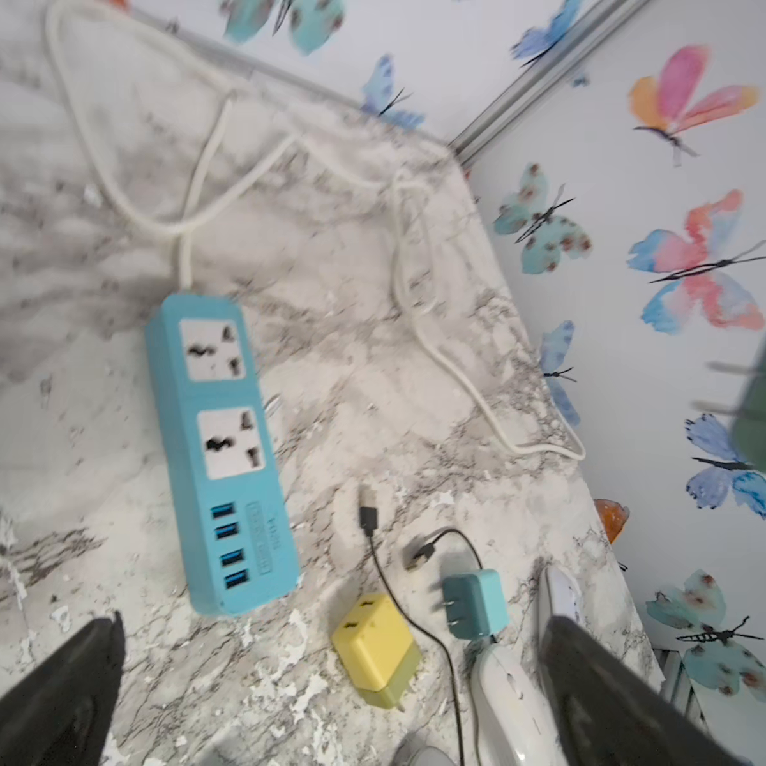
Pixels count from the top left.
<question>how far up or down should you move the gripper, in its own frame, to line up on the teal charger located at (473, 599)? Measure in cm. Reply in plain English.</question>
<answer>The up/down offset of the teal charger located at (473, 599) from the tool axis, in gripper coordinates, is 19 centimetres down.</answer>
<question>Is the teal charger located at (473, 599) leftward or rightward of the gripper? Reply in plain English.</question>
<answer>To grasp the teal charger located at (473, 599), the jaws have to slide right.</answer>
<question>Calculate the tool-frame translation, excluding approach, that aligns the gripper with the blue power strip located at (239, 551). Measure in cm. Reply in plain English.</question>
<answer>The in-plane displacement from the gripper axis to the blue power strip located at (239, 551) amounts to 4 centimetres left and 8 centimetres down.</answer>
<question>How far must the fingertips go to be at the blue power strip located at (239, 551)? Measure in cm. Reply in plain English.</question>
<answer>Distance from the claw tips to the blue power strip located at (239, 551) is estimated at 13 centimetres.</answer>
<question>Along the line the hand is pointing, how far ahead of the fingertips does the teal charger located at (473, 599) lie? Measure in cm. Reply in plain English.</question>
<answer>Moving straight along its axis, the tool tip reaches the level of the teal charger located at (473, 599) after 16 centimetres.</answer>
